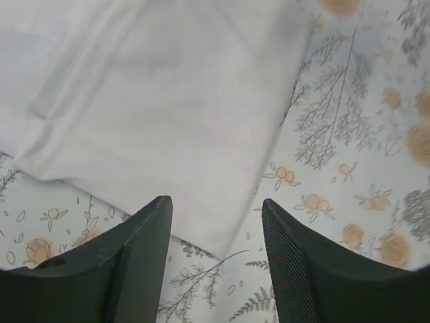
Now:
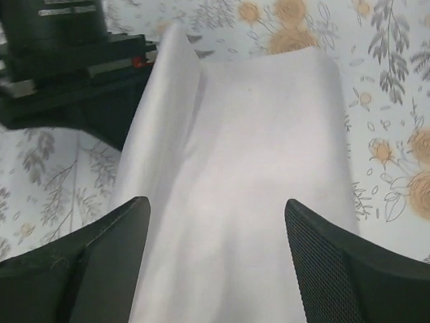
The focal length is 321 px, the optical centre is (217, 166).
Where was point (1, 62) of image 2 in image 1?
moved
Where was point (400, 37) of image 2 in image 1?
[425, 16]
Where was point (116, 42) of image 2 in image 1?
moved
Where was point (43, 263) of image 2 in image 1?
on the gripper
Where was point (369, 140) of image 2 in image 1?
[384, 87]
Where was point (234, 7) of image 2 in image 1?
out of view
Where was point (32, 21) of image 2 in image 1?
moved
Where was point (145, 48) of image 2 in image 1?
moved
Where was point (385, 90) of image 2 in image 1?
[405, 53]
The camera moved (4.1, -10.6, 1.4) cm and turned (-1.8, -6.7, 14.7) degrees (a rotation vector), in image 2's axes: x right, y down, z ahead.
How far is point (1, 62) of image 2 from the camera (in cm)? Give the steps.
Same point in image 1: it moved, so can't triangulate
Estimated depth ≈ 15.6 cm
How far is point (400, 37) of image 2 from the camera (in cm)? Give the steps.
Same point in image 1: (425, 16)
Lens distortion: small
Without the rotation = (425, 16) rotated by (1.8, 6.7, -14.7) degrees = (434, -68)
Parallax in y = -68 − 37 = -105 px
Pixels from centre = -68 − 166 = -234 px
Depth = (focal length × move down − pixels from centre × move ahead) / parallax = (321 × (-10.6) − (-234) × 1.4) / (-105) = (-3402.6 − (-327.6)) / (-105) = -3075 / (-105) = 29.3 cm
